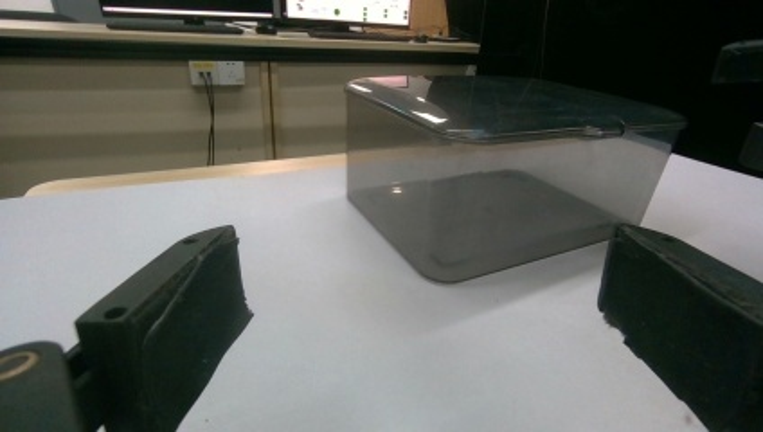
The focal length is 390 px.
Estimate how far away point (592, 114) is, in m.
0.265
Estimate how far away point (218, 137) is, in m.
1.395
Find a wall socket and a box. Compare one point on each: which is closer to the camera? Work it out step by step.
Wall socket: pixel (216, 72), depth ≈ 127.8 cm
Box: pixel (502, 170), depth ≈ 23.0 cm
Compare the depths: 23.0 < 127.8
Closer: box
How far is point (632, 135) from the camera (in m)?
0.271
